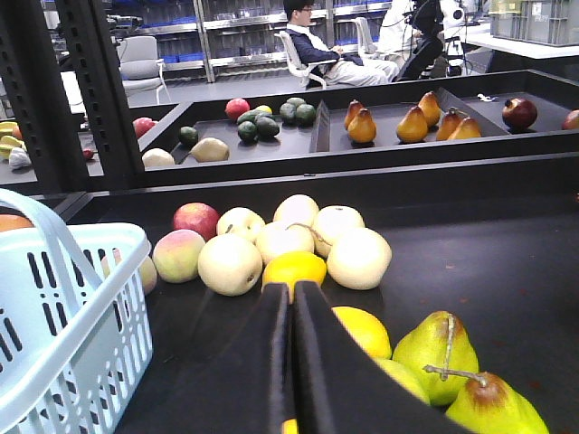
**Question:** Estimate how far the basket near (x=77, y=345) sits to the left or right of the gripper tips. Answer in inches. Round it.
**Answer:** Left: 6 in.

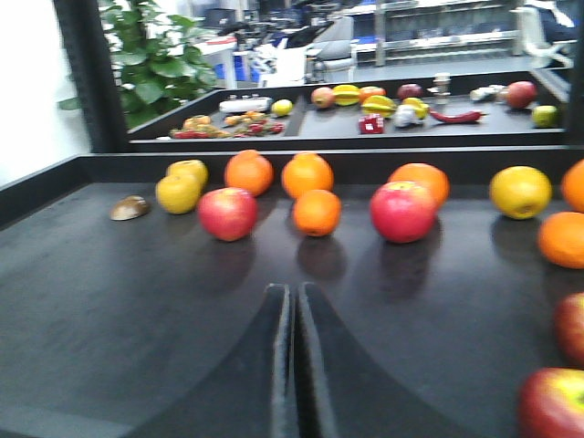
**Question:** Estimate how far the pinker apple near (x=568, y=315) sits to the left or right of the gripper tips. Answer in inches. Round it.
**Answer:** Right: 10 in.

